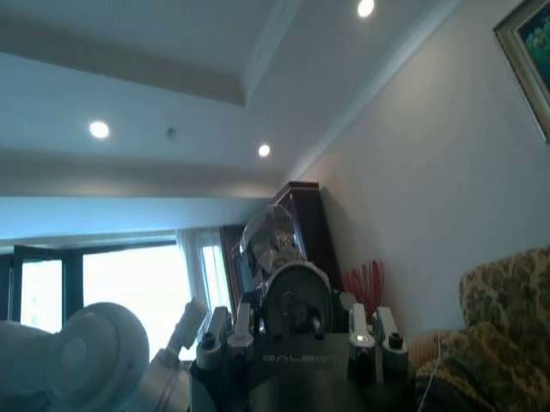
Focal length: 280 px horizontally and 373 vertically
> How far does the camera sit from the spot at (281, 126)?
290.7 centimetres
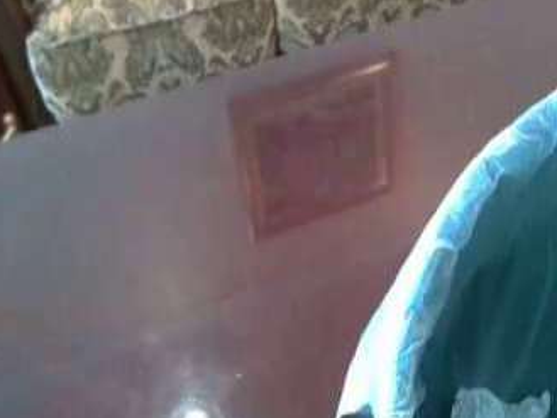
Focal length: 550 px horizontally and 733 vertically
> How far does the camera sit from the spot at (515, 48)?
86.8 centimetres
